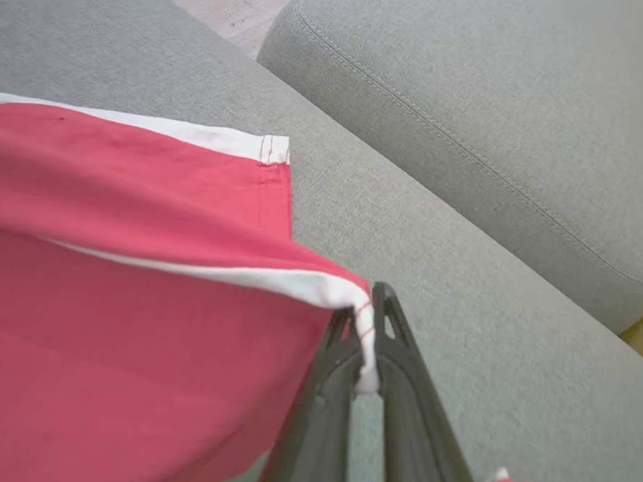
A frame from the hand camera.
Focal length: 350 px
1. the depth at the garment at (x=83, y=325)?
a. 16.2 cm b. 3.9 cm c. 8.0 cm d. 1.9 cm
a
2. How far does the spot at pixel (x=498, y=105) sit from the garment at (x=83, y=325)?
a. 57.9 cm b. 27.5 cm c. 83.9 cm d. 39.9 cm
d
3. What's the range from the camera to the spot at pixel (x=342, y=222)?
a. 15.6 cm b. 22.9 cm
b
